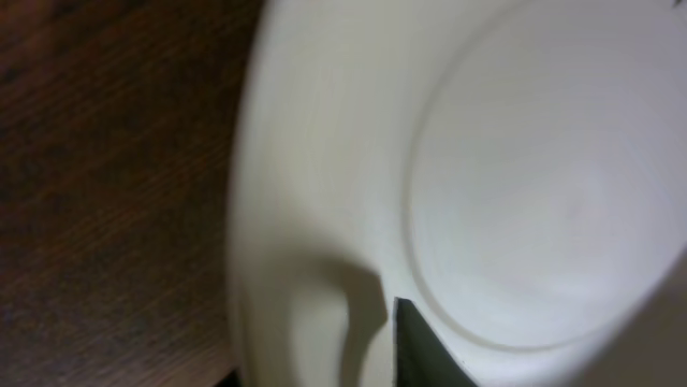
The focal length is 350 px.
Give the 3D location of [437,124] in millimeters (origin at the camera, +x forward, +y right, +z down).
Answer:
(92, 26, -18)

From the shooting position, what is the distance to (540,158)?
0.336 feet

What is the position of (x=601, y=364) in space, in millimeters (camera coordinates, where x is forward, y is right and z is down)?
(127, 96, 63)

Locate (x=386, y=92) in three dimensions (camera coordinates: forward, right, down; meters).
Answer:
(0.088, 0.012, -0.025)

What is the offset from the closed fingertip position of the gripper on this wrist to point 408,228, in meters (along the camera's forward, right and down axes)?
(0.002, 0.019, -0.025)

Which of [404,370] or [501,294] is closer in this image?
[404,370]

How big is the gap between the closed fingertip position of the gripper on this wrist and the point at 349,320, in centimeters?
0.6

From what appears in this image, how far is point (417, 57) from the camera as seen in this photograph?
0.286ft

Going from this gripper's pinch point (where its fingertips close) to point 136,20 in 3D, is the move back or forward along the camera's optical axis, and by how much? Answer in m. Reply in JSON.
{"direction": "back", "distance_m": 0.020}

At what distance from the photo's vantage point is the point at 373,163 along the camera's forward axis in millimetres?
91

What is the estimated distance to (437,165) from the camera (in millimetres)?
95

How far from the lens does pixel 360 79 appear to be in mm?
86

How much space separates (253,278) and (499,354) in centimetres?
8.6

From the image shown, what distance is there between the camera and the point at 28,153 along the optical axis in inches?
2.96

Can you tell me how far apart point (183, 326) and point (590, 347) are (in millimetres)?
139

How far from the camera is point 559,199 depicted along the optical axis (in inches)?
4.23

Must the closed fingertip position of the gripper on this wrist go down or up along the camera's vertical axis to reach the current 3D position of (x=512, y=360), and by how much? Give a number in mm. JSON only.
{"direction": "down", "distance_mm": 22}

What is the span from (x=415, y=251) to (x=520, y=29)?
2.60 inches

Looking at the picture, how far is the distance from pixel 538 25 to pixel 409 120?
4.4cm

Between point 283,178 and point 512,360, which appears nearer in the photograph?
point 283,178

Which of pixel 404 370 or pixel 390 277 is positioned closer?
pixel 404 370

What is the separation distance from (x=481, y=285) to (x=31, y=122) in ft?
0.40

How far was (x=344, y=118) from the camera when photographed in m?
0.09

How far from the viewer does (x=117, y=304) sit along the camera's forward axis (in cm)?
8.6

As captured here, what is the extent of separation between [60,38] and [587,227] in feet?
0.50
